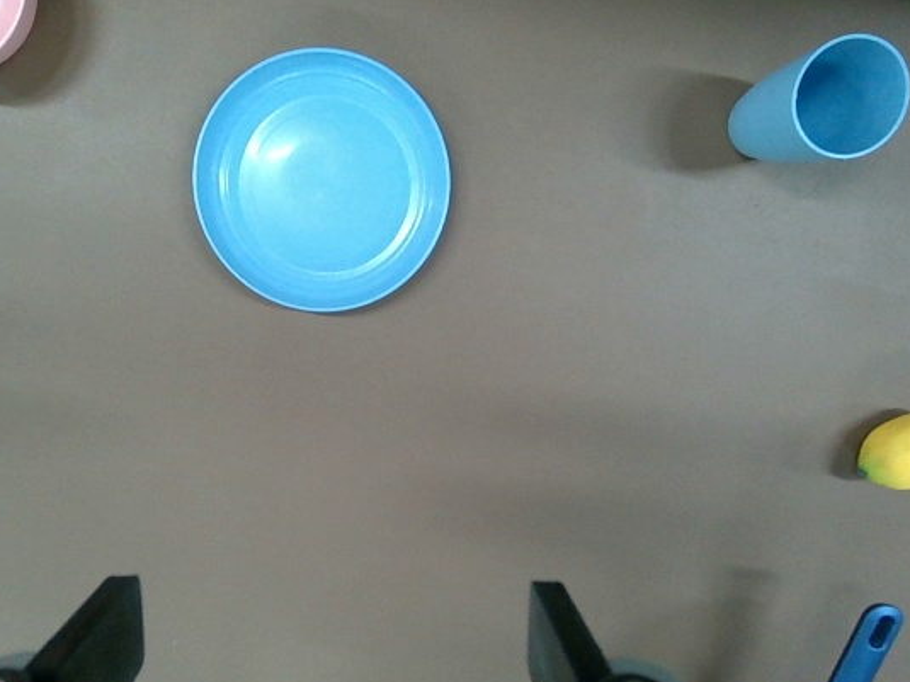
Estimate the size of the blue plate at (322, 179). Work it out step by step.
Actual span ≈ 19.9 cm
Opposite edges: (228, 87), (413, 272)
Span in pixels = √((413 - 228)² + (272 - 87)²) = 262 px
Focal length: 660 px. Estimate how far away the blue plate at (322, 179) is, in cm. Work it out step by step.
Depth = focal length × actual span / span in pixels = 660 × 19.9 / 262 = 50.1 cm
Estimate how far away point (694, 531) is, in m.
0.590
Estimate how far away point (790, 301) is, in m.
0.556
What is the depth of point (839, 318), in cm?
55.9
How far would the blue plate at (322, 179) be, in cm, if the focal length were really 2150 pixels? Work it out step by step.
Depth = focal length × actual span / span in pixels = 2150 × 19.9 / 262 = 163.3 cm
